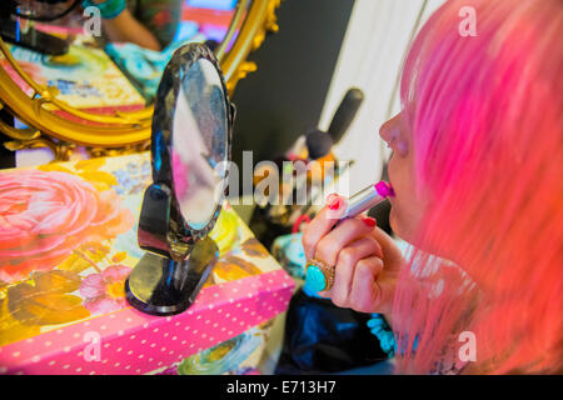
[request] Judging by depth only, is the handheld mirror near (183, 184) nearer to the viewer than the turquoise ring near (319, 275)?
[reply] Yes.
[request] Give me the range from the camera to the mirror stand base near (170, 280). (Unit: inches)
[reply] 16.8 in.
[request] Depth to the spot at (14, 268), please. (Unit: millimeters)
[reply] 410 mm.
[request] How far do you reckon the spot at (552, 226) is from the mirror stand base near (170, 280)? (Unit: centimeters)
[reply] 28.1 cm.
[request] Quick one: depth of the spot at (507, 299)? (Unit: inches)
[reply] 15.0 in.
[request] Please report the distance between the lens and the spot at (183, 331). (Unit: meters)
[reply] 0.437 m.
